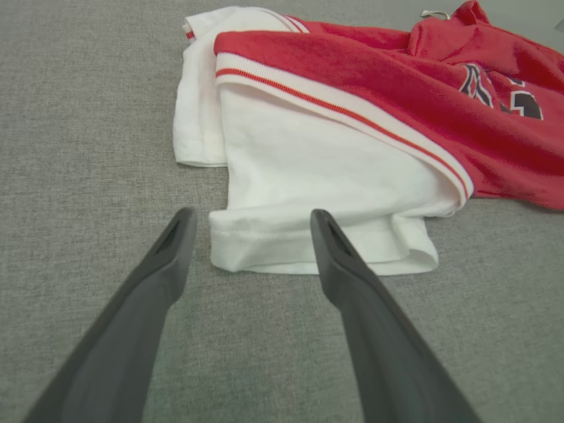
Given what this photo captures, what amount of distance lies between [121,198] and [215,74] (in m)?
0.081

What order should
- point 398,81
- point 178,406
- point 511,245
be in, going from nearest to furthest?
point 178,406, point 398,81, point 511,245

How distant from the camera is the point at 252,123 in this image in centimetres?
14.9

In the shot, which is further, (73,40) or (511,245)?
(511,245)

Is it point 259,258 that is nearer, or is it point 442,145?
point 259,258

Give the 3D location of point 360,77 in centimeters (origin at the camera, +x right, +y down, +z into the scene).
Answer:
(4.2, -7.3, 15.9)

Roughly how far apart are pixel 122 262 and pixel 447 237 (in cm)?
17.5

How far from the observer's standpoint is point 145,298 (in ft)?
0.226

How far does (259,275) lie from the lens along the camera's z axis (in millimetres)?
136

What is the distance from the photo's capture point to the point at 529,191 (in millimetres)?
200

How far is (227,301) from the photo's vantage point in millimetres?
127

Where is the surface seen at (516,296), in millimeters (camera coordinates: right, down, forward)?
(134, 49, 179)

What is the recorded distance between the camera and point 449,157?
0.170m

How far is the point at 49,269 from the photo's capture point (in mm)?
108

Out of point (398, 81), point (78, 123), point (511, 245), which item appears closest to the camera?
point (78, 123)

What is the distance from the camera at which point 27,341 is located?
0.098 metres

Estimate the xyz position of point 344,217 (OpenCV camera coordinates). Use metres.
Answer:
(0.031, 0.003, 0.151)

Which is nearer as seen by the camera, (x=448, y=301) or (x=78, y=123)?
(x=78, y=123)

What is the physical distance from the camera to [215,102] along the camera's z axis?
152 millimetres

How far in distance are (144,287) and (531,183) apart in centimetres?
23.9

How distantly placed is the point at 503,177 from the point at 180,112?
19.9 centimetres

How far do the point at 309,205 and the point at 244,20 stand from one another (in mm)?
119

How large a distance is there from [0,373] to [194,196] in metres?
0.104
